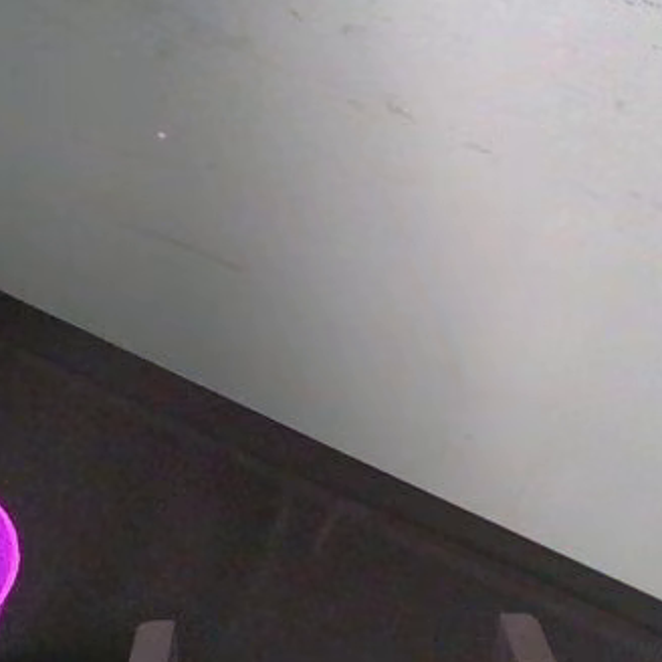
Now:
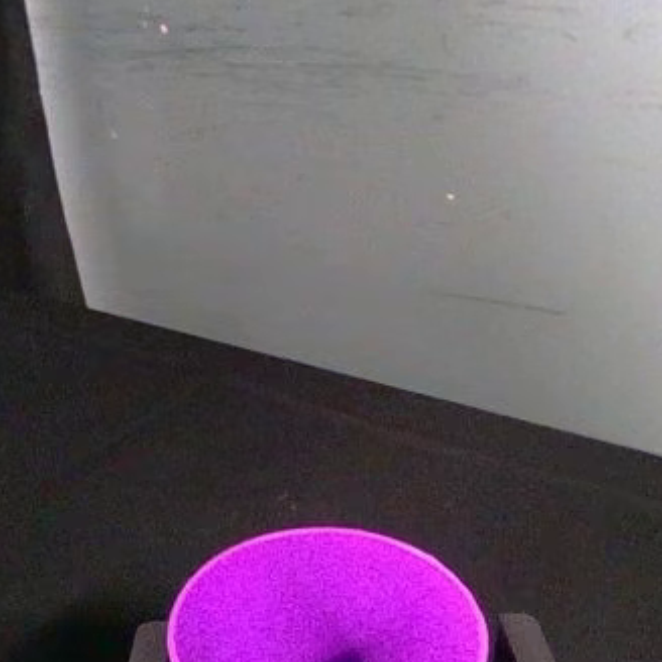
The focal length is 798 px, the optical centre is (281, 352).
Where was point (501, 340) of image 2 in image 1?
[183, 283]
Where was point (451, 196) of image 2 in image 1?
[162, 134]
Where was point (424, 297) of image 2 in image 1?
[118, 227]
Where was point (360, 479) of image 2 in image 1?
out of view
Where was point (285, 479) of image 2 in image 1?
out of view
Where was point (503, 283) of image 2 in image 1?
[194, 230]
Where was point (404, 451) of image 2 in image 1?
[45, 380]
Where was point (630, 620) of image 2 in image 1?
[204, 560]
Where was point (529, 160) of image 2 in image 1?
[239, 120]
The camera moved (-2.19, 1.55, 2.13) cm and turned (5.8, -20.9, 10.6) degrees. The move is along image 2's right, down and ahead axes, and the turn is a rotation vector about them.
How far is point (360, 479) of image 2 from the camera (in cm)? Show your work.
Match in image 1: out of view, so can't triangulate
Depth ≈ 36.7 cm
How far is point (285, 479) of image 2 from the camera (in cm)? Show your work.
Match in image 1: out of view, so can't triangulate
Depth ≈ 36.9 cm
